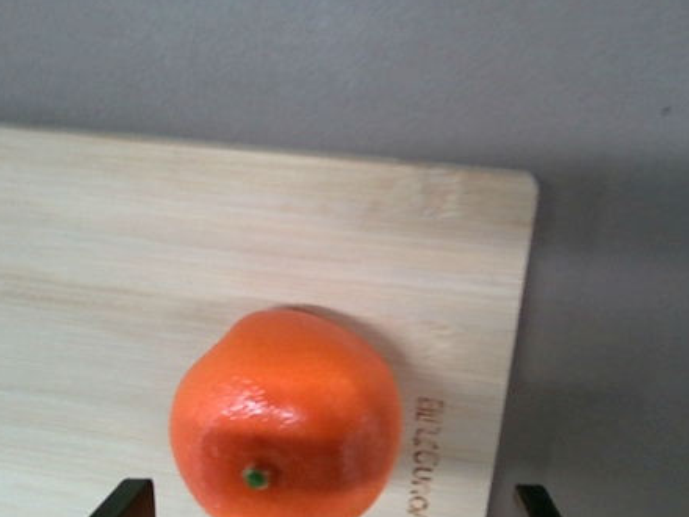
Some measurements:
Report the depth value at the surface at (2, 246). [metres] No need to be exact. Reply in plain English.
The camera sees the surface at (2, 246) at a depth of 0.24 m.
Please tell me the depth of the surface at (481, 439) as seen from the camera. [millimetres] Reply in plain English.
The surface at (481, 439) sits 224 mm from the camera.
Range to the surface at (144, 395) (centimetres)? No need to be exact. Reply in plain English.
The camera is separated from the surface at (144, 395) by 25 cm.
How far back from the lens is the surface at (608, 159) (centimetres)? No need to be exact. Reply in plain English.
The z-distance from the camera to the surface at (608, 159) is 20 cm.
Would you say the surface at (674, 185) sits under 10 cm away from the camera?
No
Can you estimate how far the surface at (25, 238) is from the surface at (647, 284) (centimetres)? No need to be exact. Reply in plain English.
The estimated distance from the surface at (25, 238) to the surface at (647, 284) is 23 cm.
